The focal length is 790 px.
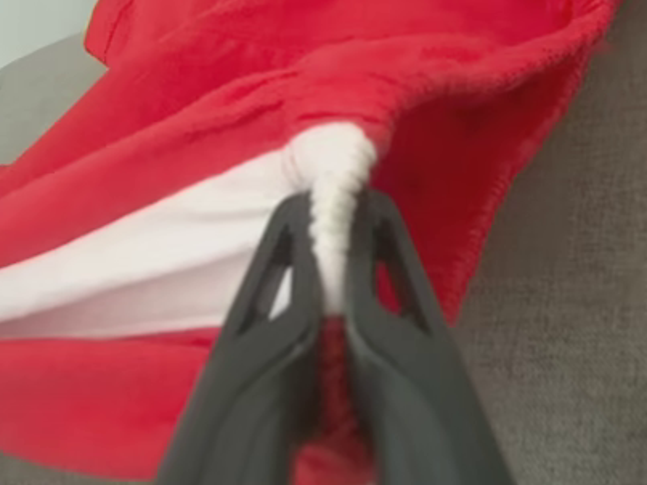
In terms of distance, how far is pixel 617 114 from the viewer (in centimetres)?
15.7

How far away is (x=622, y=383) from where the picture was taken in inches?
5.23

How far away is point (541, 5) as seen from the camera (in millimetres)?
163

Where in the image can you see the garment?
[363,21]

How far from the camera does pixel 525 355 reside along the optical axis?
147mm

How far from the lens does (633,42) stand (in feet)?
0.54

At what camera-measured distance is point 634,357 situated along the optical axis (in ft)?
0.44
